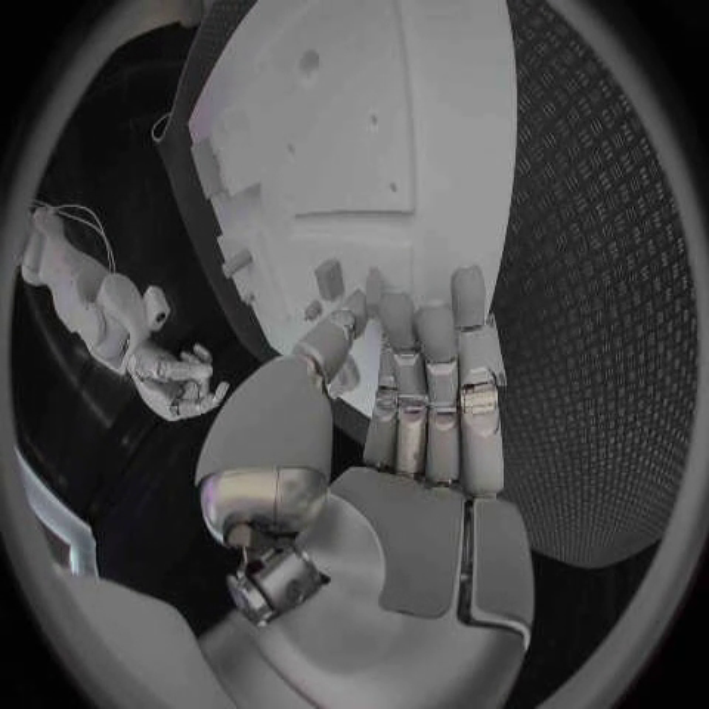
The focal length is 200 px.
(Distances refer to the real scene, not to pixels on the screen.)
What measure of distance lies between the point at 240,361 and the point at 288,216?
1502mm

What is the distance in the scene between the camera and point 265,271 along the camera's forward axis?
0.714 feet

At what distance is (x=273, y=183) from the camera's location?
14.6 cm

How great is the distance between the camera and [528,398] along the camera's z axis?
0.115m

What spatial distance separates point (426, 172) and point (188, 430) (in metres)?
1.589

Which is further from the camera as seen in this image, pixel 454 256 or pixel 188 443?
pixel 188 443

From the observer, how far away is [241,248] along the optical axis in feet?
0.738

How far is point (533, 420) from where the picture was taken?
119 millimetres

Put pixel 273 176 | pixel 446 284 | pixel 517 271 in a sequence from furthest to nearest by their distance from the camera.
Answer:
pixel 273 176, pixel 446 284, pixel 517 271

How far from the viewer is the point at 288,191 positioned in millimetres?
134

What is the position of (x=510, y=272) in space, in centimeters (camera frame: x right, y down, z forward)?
(8.4, -3.5, 8.8)

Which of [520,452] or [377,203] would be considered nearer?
[377,203]

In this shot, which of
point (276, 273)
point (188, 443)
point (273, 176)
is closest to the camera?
point (273, 176)

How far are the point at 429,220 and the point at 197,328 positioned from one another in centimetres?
168.2

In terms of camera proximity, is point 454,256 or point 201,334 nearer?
point 454,256

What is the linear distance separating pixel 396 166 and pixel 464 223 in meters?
0.042

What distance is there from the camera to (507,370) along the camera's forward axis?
0.119 m

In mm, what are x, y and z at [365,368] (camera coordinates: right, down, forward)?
(9, 14, 217)

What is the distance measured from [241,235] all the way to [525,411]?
330 millimetres

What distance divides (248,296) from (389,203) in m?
0.261

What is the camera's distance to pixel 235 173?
14.7 centimetres

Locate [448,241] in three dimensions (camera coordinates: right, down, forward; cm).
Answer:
(5.1, -4.9, 9.8)

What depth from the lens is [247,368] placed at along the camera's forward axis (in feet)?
4.267
